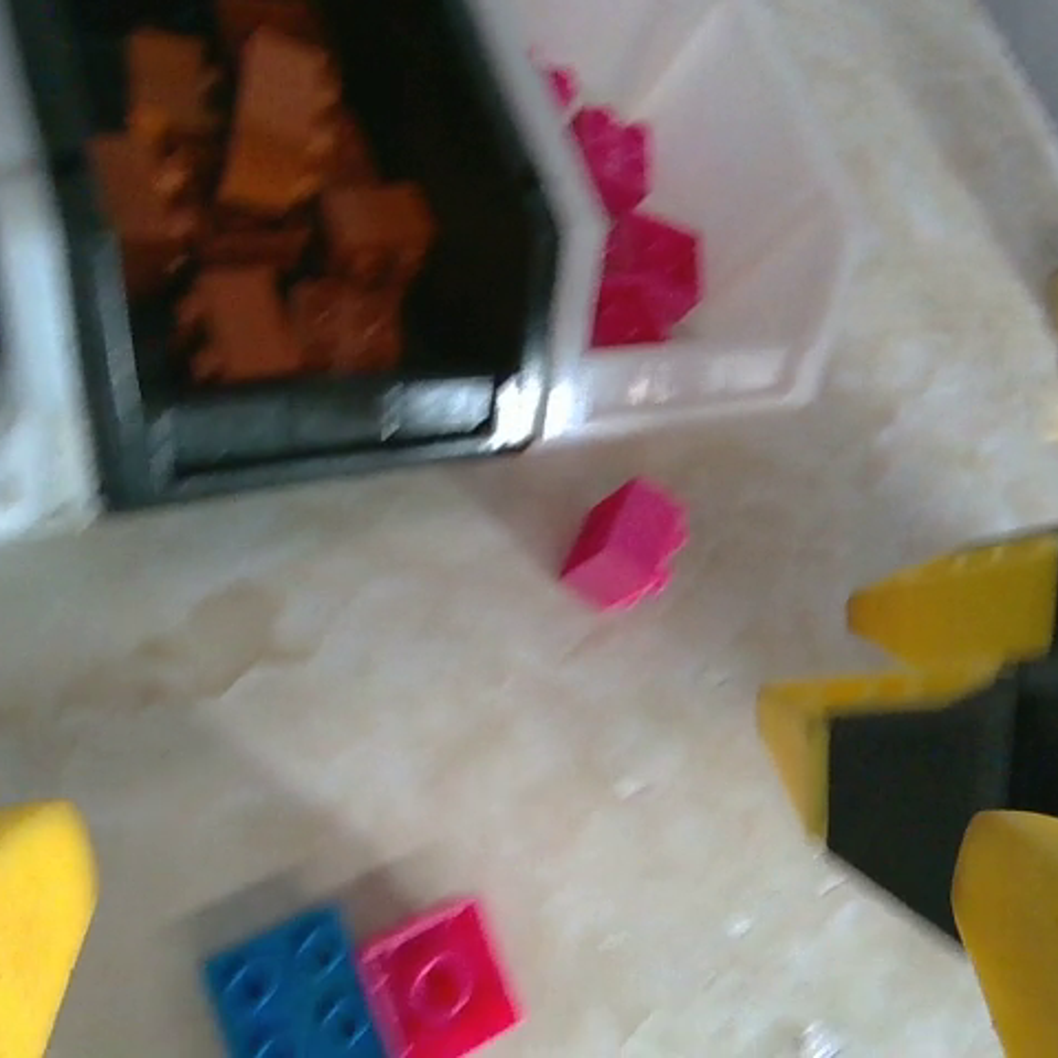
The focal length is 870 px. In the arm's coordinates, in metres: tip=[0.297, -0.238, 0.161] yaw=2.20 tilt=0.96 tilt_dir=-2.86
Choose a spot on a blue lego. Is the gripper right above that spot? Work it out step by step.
Blue lego: at (283, 990)
Spot straight below the gripper: (260, 894)
Error right in the image ≈ 0.004 m
Error up in the image ≈ -0.020 m
Image right, in the arm's axes = (cos(yaw), sin(yaw)) = (cos(2.20), sin(2.20)) = (-0.589, 0.808)
Image up, in the arm's axes = (-sin(yaw), cos(yaw)) = (-0.808, -0.589)
Move = error right * image right + error up * image up = 0.004 * (-0.589, 0.808) + (-0.020) * (-0.808, -0.589) = (0.014, 0.015) m
Target = tip + move = (0.297, -0.238) + (0.014, 0.015) = (0.311, -0.223) m
Distance to move = sqrt(0.014^2 + 0.015^2) = 0.021 m
Lined up (within 0.02 m)? 0.021 >= 0.02, so no
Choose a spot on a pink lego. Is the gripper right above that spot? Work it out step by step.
Pink lego: at (627, 545)
Spot straight below the gripper: (260, 894)
Error right in the image ≈ 0.090 m
Error up in the image ≈ 0.098 m
Image right, in the arm's axes = (cos(yaw), sin(yaw)) = (cos(2.20), sin(2.20)) = (-0.589, 0.808)
Image up, in the arm's axes = (-sin(yaw), cos(yaw)) = (-0.808, -0.589)
Move = error right * image right + error up * image up = 0.090 * (-0.589, 0.808) + 0.098 * (-0.808, -0.589) = (-0.132, 0.015) m
Target = tip + move = (0.297, -0.238) + (-0.132, 0.015) = (0.165, -0.223) m
Distance to move = sqrt((-0.132)^2 + 0.015^2) = 0.133 m
Lined up (within 0.02 m)? 0.133 >= 0.02, so no
